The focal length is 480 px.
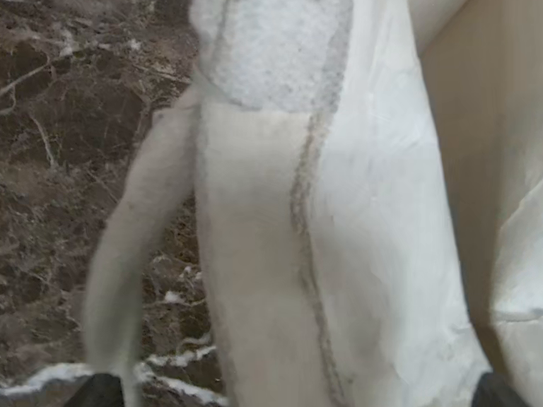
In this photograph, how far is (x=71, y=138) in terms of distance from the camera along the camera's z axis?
0.306 m

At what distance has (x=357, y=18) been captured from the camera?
10.2cm

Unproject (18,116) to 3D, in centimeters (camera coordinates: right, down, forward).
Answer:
(-15.9, -5.3, 30.3)

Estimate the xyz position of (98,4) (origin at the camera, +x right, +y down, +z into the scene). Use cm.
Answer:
(-12.3, -13.4, 32.9)

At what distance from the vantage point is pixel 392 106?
111mm

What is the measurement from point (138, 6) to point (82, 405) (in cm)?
30.4

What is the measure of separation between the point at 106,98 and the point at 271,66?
9.93 inches

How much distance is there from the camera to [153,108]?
0.321 metres

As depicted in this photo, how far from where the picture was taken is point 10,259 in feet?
0.937

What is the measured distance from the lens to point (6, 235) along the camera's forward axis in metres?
0.288

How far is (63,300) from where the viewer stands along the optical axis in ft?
0.940

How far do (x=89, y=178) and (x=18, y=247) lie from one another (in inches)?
2.07

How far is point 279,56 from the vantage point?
0.094m

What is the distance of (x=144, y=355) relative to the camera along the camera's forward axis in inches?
11.36

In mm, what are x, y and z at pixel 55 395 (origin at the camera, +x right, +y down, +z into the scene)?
(-115, 93, 276)
